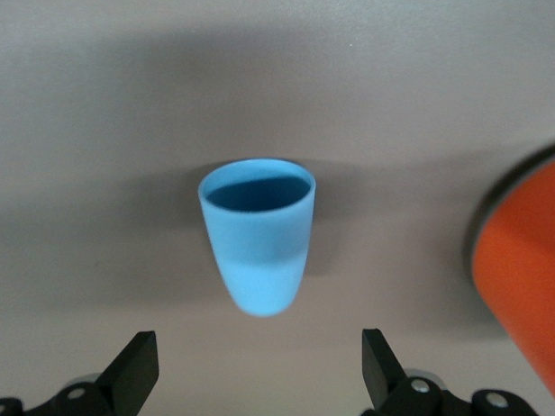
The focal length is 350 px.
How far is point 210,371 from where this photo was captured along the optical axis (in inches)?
15.44

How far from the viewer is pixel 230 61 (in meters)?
0.23

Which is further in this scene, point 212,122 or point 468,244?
point 468,244

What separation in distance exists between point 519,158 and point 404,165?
8.5cm

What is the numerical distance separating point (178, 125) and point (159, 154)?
0.095 feet

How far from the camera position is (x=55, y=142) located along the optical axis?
0.877ft

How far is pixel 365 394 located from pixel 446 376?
9.3 centimetres

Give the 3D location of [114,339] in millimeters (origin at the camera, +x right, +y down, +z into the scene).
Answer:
(-174, 140, 373)

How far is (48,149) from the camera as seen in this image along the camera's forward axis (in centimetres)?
27.0

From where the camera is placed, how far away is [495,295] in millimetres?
245

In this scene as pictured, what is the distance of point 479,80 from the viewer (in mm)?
230

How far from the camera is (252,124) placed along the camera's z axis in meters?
0.25

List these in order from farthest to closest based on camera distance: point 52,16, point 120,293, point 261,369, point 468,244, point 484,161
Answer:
point 261,369, point 120,293, point 468,244, point 484,161, point 52,16

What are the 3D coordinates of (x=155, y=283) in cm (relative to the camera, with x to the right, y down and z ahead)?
(-11.6, 7.1, 33.2)

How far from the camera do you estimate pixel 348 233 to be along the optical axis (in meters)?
0.29

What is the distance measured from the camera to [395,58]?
0.23m

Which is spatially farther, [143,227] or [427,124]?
[143,227]

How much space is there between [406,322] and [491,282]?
0.371ft

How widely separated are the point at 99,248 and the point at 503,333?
15.71 inches

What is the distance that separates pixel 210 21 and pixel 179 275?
0.704 feet

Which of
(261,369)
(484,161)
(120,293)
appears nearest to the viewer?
(484,161)

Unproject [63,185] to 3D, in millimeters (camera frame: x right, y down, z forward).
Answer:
(-174, -19, 285)

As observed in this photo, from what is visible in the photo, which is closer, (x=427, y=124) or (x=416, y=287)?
(x=427, y=124)
